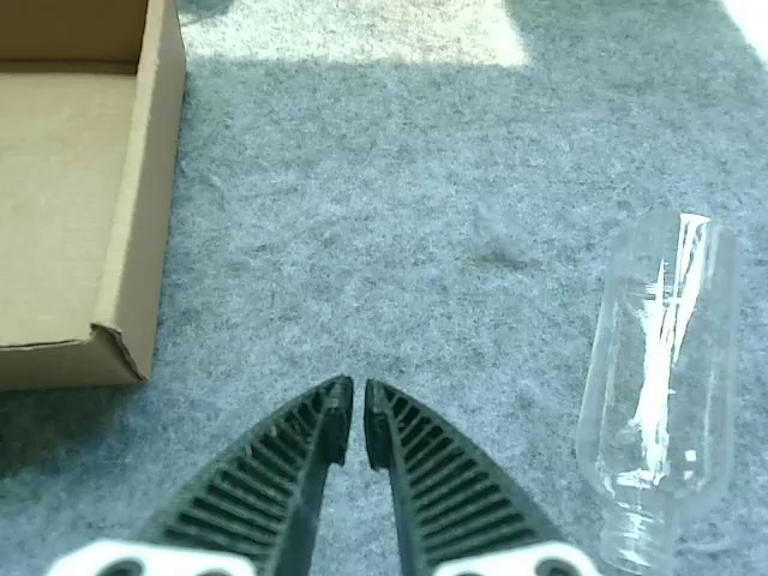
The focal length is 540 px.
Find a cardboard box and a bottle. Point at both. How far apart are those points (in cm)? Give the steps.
Cardboard box: pixel (91, 69), depth ~ 23.2 cm
Bottle: pixel (654, 432), depth ~ 18.3 cm
Offset in the image plane ~ 26.0 cm
Depth offset = 23.2 - 18.3 = 4.9 cm
Straight-line distance = sqrt(offset in the image plane**2 + depth offset**2) = sqrt(26.0**2 + 4.9**2) = 26.5 cm
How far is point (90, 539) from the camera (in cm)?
14.9
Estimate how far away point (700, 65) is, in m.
0.288
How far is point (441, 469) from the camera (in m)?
0.095
